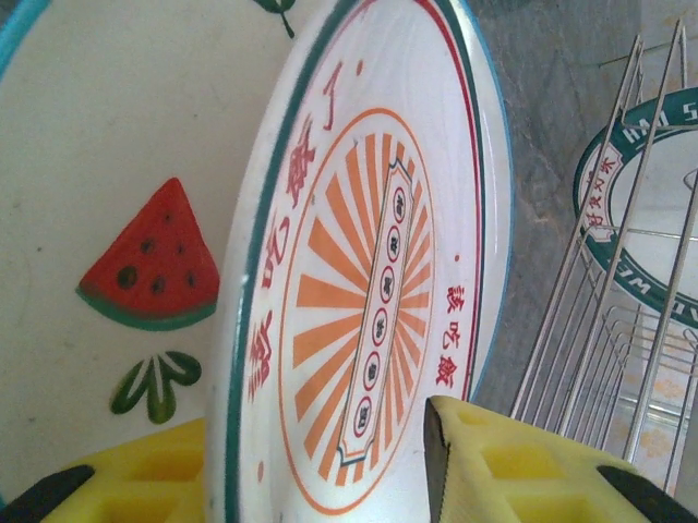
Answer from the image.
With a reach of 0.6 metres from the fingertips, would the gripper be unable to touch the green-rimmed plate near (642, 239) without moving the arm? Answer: no
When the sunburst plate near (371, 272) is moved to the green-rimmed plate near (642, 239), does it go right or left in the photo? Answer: right
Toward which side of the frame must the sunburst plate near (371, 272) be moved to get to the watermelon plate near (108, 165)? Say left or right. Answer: left
